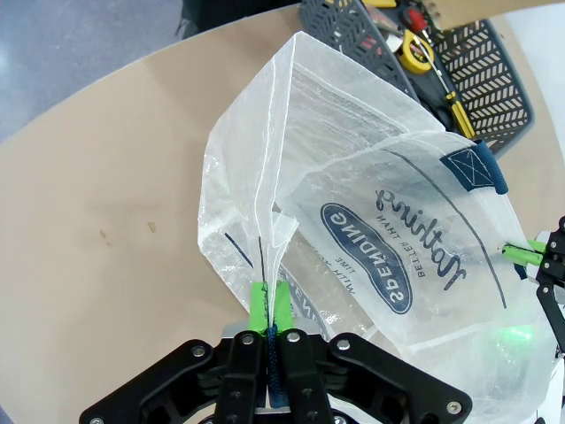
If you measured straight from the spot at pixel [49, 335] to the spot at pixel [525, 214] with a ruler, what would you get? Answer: 80.7 cm
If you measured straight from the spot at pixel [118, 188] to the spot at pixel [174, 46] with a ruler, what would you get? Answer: 18.8 cm
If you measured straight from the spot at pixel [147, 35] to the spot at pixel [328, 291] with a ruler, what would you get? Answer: 135.3 cm
